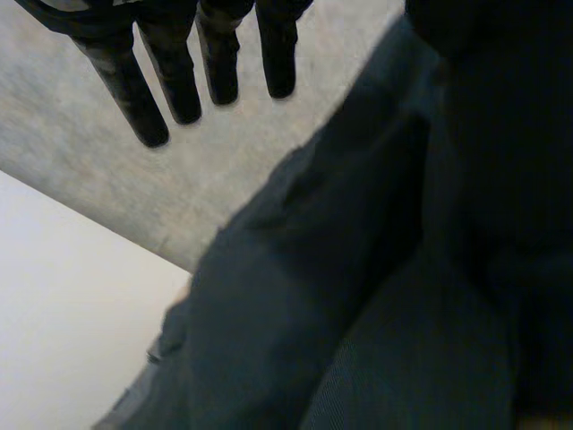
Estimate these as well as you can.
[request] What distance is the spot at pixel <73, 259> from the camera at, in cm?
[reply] 40.0 cm
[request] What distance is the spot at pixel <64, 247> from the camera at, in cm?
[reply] 40.5 cm
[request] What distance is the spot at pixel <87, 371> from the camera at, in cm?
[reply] 34.5 cm
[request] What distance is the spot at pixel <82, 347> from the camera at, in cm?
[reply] 35.4 cm
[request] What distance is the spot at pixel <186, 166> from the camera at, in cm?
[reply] 50.7 cm
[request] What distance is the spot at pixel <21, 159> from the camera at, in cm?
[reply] 46.1 cm
